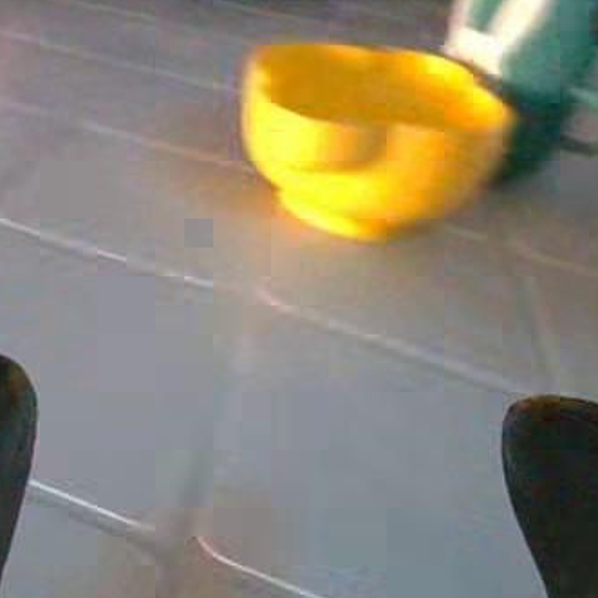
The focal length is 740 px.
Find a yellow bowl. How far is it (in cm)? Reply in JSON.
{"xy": [376, 141], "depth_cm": 25.3}
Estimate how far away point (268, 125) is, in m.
0.266
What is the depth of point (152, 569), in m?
0.163
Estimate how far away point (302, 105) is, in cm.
31.8
